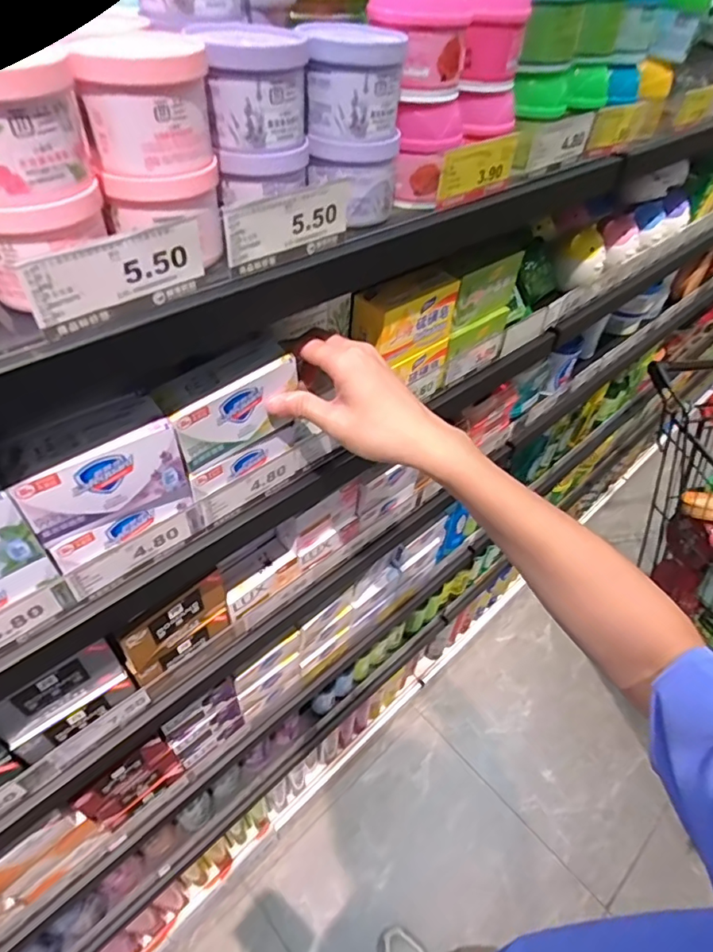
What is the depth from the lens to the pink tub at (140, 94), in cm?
27.3
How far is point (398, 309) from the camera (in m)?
0.475
